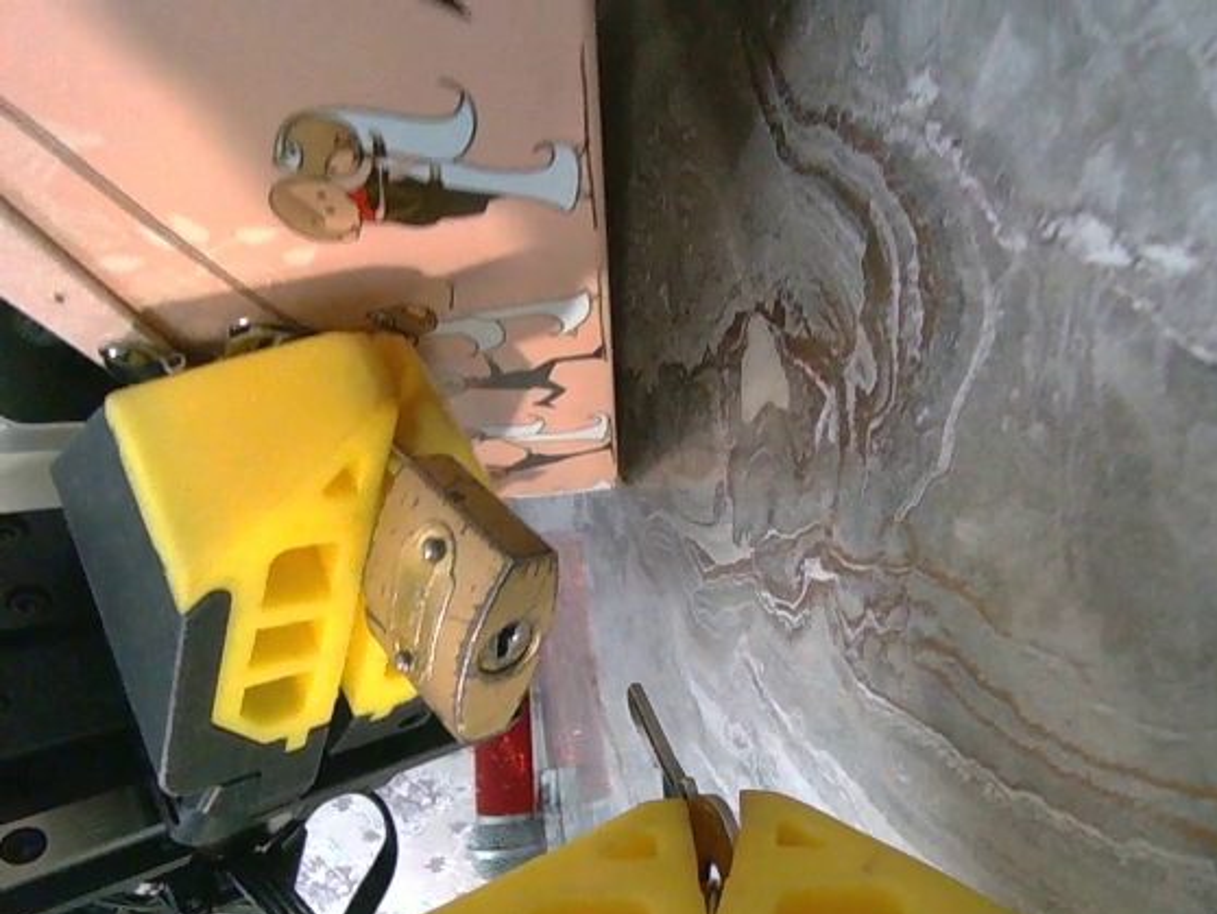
Input: From where this photo was taken, how far away is the keyhole? I need it in centimetres. Format: JSON
Output: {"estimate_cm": 10.4}
Input: Compute the depth of the padlock in camera coordinates. I need it in centimetres. Format: JSON
Output: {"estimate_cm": 9.9}
Input: How much is the distance from the pink tin at [199, 197] to the keyhole at [507, 646]? I need it in centimetres. Format: JSON
Output: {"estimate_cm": 6.1}
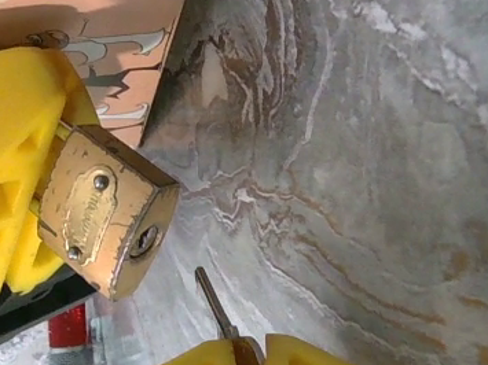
Input: From where this photo was taken, how far away is the brass padlock? I need it in centimetres. Format: JSON
Output: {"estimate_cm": 10.2}
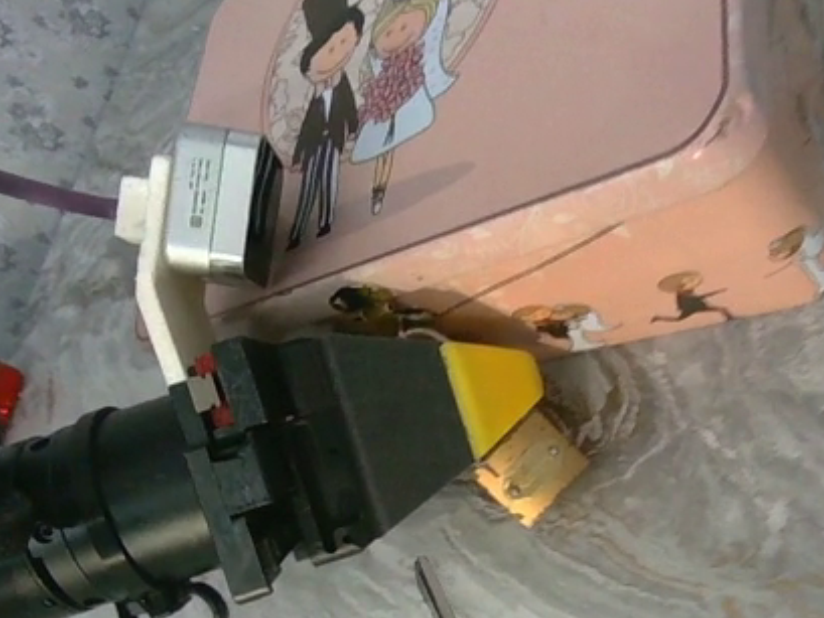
Input: From where this photo was taken, how far away is the brass padlock? I need it in centimetres. Format: JSON
Output: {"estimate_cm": 23.4}
